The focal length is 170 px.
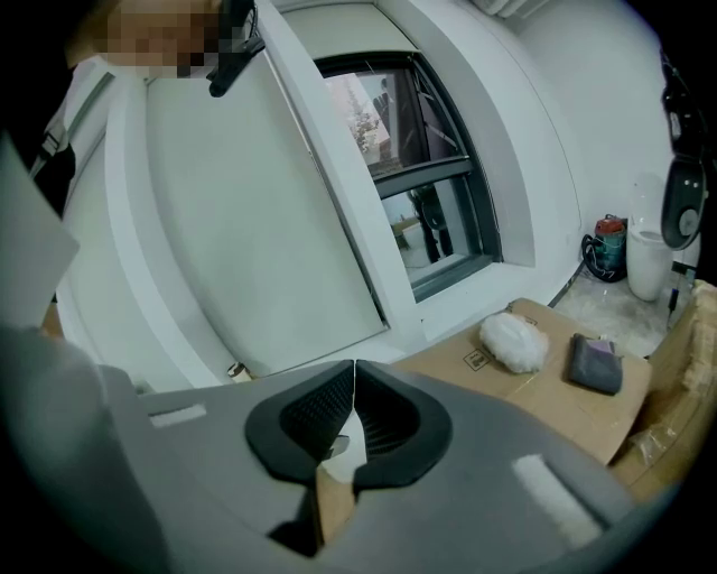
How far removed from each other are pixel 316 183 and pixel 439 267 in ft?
3.07

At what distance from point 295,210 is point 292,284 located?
0.30m

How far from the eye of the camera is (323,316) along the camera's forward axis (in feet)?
2.42

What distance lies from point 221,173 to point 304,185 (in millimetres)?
379

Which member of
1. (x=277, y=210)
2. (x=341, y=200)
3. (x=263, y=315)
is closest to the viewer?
(x=341, y=200)

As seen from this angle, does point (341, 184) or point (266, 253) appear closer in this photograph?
point (341, 184)

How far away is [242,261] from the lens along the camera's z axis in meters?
0.63

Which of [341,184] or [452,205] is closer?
[341,184]

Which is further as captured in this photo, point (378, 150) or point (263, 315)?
point (378, 150)

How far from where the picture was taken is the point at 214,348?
0.61m

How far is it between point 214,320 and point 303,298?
0.47 metres

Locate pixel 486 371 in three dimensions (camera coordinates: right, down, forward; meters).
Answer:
(0.302, 0.209, 0.312)

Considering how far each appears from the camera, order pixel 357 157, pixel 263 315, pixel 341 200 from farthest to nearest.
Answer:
pixel 263 315
pixel 341 200
pixel 357 157

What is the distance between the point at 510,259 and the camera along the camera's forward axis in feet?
2.69

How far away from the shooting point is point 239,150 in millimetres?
509

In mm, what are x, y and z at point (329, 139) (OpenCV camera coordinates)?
(-80, -415, 402)

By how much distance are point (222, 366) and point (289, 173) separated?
892mm

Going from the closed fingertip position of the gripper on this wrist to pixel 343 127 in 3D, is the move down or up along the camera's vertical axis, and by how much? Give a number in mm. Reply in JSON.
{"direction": "up", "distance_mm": 512}

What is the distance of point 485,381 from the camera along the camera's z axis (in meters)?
0.29

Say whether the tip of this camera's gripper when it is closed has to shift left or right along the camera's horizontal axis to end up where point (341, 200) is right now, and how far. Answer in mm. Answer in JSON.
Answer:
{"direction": "left", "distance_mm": 49}

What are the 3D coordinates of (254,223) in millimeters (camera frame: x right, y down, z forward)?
(-414, -237, 601)

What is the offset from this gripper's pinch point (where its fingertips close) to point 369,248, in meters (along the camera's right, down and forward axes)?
(0.042, -0.156, 0.395)

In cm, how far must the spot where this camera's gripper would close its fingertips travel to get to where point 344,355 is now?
70.6

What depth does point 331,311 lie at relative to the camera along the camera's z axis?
0.73 metres

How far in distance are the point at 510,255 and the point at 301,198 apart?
1169 mm

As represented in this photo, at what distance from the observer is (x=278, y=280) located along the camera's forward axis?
671 millimetres

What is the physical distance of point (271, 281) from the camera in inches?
26.29
